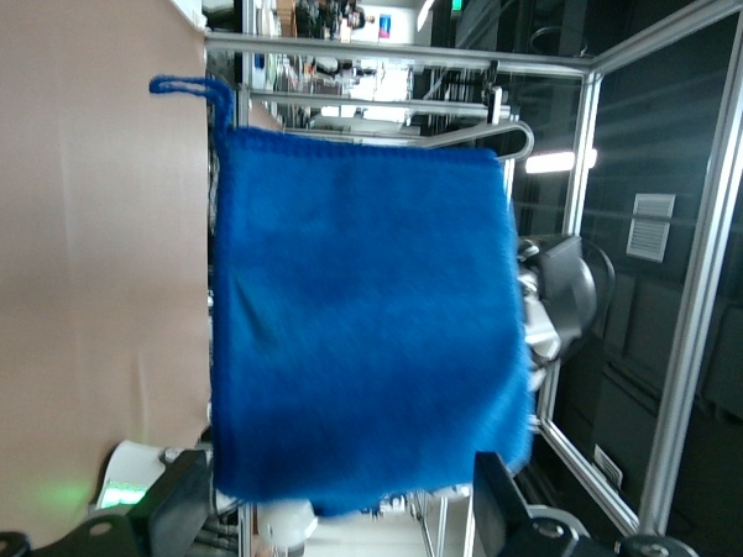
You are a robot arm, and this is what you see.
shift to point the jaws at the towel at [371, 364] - Right by 10 mm, up by 42 mm.
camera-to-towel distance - 158 mm.
